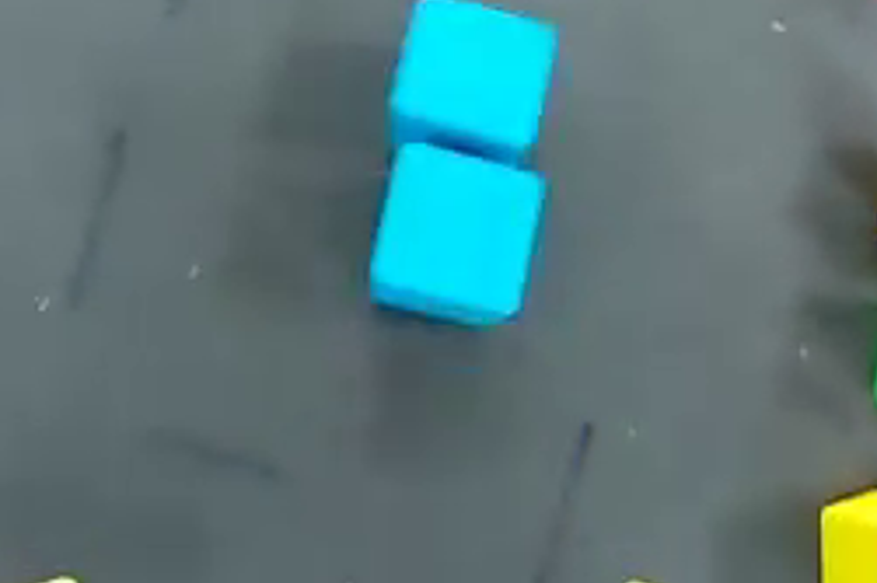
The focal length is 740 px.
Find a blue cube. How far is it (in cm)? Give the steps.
Position in the image: (459, 225)
Endpoints: (383, 220), (530, 254)
Apparent span = √((530 - 383)² + (254 - 220)²) = 151 px
Actual span ≈ 3.0 cm
Distance = focal length · actual span / apparent span = 740 · 3.0 / 151 = 14.7 cm
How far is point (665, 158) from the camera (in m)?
0.175
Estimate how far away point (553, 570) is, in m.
0.167
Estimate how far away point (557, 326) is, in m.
0.173
